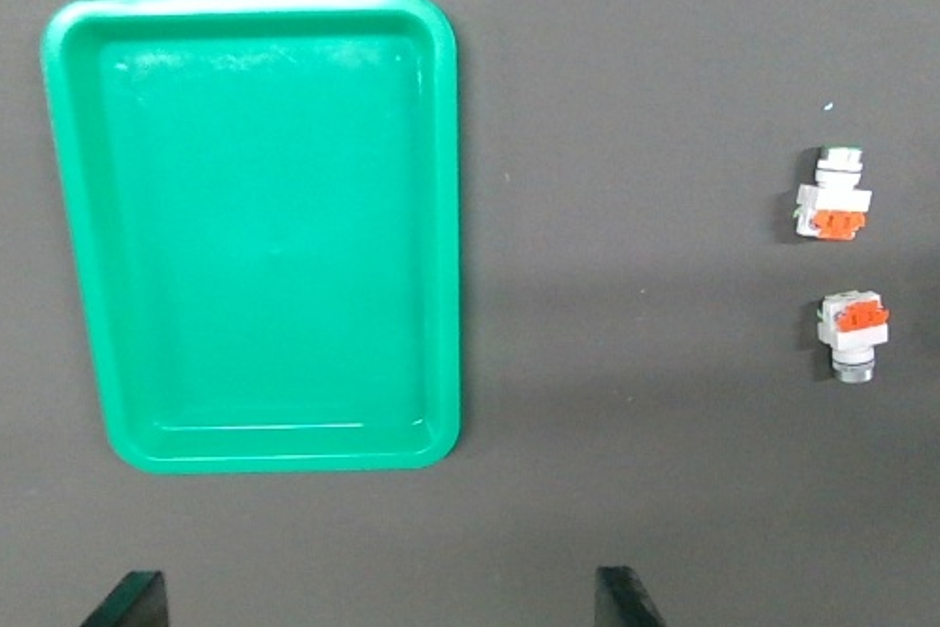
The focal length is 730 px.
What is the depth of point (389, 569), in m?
0.620
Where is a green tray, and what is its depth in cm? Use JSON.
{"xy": [259, 144], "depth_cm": 50.8}
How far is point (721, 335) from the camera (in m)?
0.557
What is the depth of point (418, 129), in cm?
50.5
